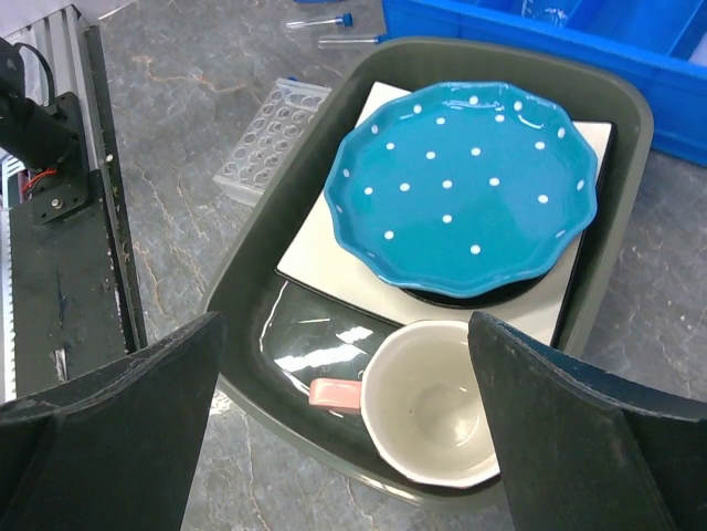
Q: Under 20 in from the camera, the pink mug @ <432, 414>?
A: Yes.
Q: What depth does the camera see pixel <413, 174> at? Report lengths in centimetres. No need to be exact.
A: 35 cm.
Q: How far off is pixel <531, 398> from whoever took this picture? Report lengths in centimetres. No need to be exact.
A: 10 cm.
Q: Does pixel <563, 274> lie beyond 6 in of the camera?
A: Yes.
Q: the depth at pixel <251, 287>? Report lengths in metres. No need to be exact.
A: 0.36 m.
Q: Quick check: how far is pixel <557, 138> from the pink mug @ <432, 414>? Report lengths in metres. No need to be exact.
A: 0.23 m.
